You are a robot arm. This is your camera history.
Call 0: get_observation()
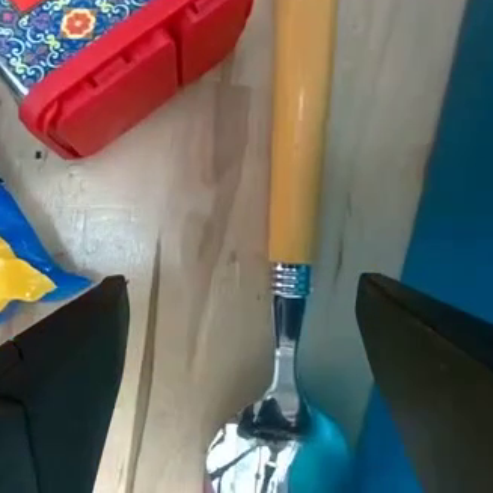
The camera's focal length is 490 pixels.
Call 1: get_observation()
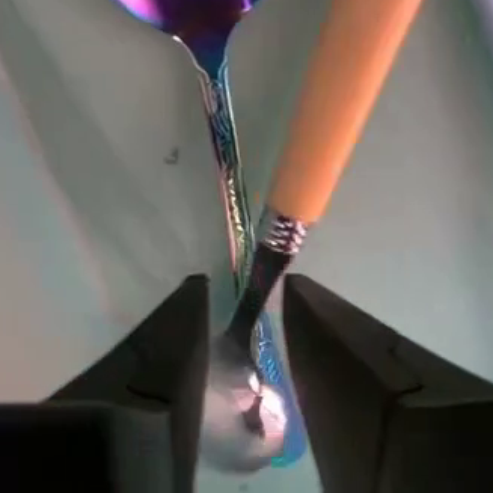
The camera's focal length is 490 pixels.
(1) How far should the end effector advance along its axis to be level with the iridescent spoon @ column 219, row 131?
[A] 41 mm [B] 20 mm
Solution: [B] 20 mm
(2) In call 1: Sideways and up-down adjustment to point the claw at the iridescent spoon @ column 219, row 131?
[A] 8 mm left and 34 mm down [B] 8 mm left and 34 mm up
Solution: [B] 8 mm left and 34 mm up
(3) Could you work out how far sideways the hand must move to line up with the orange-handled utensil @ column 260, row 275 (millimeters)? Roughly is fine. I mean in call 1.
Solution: 2 mm right
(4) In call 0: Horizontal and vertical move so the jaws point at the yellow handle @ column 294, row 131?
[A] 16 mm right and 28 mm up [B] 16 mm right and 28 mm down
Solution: [A] 16 mm right and 28 mm up
